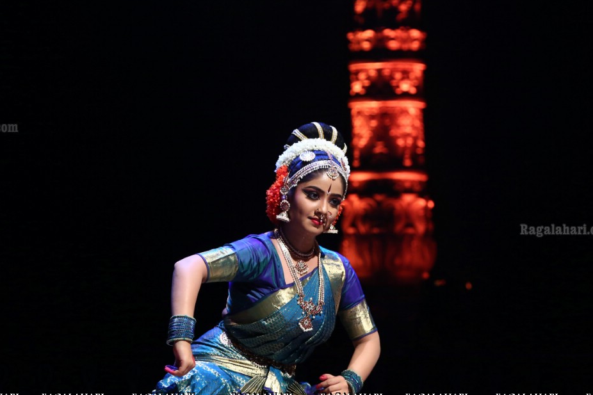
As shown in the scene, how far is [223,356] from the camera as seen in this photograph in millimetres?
6642

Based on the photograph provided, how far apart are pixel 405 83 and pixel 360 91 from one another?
0.21 metres

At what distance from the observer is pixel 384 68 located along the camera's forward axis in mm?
9527

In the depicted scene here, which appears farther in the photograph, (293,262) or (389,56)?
(389,56)

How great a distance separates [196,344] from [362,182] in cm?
306

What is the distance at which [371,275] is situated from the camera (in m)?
9.31

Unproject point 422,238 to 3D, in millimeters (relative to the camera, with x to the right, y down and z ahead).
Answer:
(578, 188, 9482)

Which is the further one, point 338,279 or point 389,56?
point 389,56

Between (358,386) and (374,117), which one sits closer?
(358,386)

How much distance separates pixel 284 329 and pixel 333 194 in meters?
0.51

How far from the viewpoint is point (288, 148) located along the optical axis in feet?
22.8

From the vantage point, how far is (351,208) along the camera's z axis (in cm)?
967

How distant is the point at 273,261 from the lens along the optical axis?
6686 millimetres

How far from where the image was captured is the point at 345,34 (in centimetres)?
960

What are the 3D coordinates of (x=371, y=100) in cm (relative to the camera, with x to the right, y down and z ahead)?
(35, -45, 960)

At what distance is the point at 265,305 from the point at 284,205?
1.30 ft

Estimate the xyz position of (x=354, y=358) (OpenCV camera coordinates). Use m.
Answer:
(0.20, 0.54, 6.98)

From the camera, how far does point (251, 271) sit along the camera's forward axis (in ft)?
21.6

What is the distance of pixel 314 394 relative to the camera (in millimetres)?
6758

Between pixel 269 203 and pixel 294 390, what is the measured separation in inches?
25.5

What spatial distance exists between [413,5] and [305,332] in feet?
10.7
